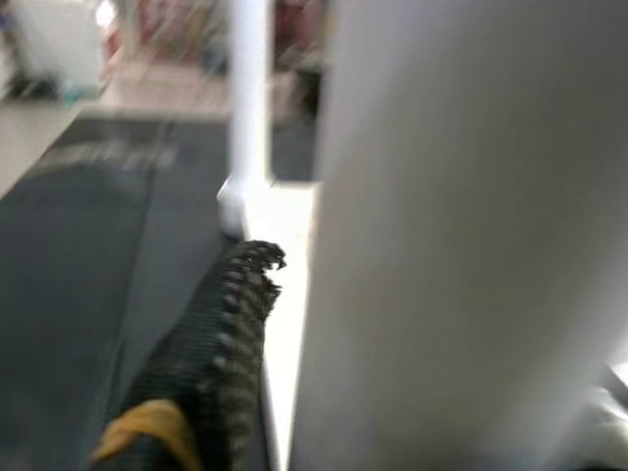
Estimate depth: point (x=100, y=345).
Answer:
24.0 centimetres
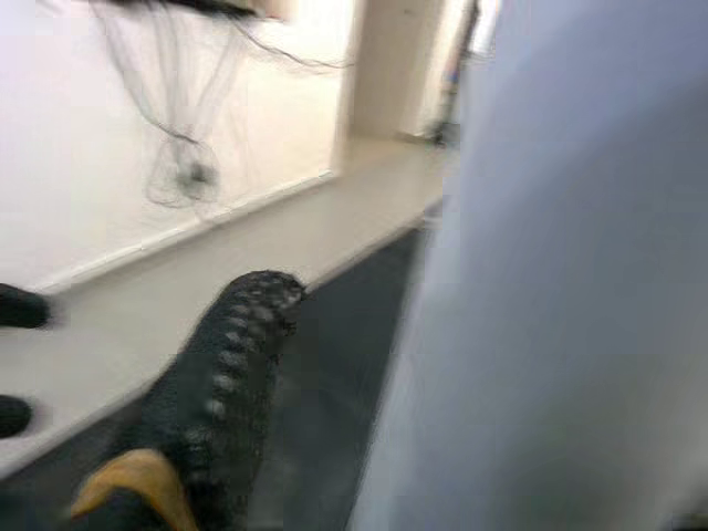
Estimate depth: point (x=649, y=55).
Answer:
4.7 centimetres
